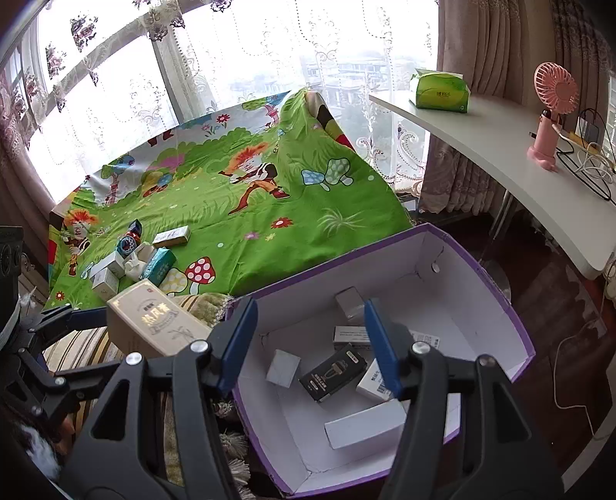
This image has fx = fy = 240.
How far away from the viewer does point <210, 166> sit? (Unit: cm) ~58.9 cm
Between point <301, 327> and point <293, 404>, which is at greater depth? point <301, 327>
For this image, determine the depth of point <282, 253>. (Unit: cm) ~32.0 cm
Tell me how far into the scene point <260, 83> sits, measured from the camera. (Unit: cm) ~64.1 cm
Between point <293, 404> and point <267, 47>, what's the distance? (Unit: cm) ~88.6 cm
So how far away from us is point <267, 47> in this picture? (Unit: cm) ~55.6 cm
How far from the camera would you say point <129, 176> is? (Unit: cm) ~60.3 cm
